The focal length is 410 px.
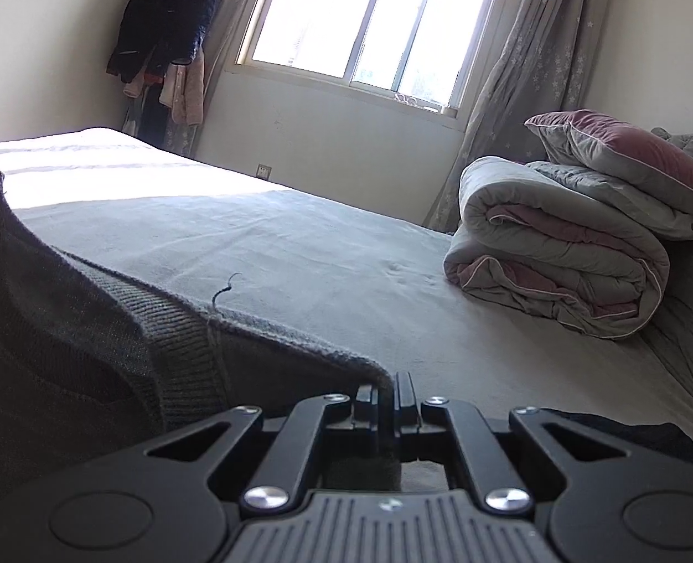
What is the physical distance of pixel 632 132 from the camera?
0.645 metres

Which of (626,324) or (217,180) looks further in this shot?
(217,180)

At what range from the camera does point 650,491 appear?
46 mm

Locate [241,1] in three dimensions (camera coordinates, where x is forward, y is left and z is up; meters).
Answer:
(1.976, 0.666, 1.647)

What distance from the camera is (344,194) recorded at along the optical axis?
229.1 cm

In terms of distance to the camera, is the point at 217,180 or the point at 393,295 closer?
the point at 393,295

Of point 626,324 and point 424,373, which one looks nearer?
point 424,373

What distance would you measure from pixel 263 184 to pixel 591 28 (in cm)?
200.8

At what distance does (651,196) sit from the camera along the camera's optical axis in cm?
68.5

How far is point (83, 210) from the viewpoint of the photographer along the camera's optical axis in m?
0.640

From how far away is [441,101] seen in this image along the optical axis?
220.3cm

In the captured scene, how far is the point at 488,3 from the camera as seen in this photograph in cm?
189.3

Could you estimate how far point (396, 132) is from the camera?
7.095 ft

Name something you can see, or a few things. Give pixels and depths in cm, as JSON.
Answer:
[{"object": "rolled quilt", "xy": [562, 262], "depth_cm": 73.9}]

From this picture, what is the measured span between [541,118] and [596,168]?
43.1cm

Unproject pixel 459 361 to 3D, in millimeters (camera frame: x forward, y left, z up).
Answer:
(512, -144, -104)

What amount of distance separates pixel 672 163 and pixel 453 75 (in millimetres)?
1804

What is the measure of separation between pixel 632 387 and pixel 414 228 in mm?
814
